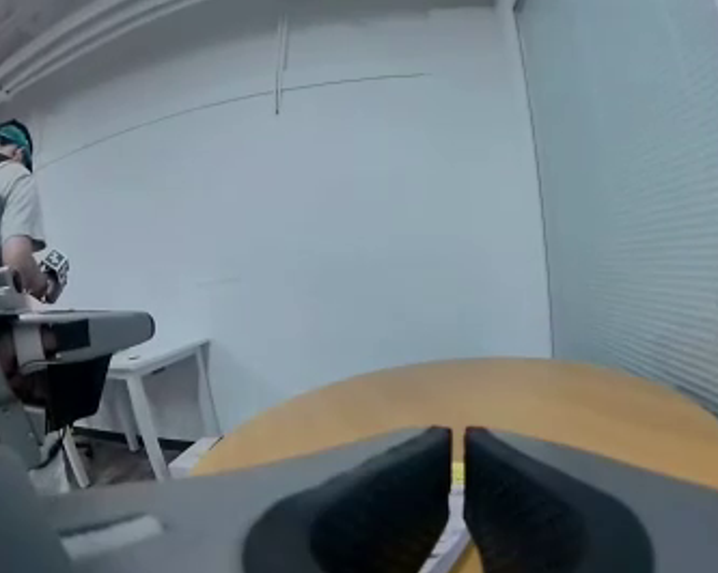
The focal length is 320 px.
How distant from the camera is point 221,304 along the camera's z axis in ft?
6.58

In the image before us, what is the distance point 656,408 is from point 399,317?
1361 mm

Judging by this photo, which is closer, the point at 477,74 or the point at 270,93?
the point at 477,74

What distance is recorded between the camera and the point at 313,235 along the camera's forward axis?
6.093 feet

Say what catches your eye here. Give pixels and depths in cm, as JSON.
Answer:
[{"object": "table", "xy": [565, 390], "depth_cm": 62.7}]

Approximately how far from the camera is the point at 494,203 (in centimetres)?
158.8

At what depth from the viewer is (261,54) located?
75.73 inches

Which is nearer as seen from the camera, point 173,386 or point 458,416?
point 458,416

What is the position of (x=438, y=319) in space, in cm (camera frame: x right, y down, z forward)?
(41.6, 18.2, 169.4)

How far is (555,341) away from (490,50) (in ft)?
5.78

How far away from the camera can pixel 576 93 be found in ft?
2.83

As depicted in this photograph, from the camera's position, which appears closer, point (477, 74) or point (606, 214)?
point (606, 214)

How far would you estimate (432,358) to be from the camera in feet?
5.60

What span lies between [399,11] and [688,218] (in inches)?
85.46

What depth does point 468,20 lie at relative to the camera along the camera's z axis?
5.367 ft

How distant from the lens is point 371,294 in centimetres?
178.7

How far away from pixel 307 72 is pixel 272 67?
247mm

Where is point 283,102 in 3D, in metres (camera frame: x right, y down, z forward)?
(-0.511, -1.112, 1.890)
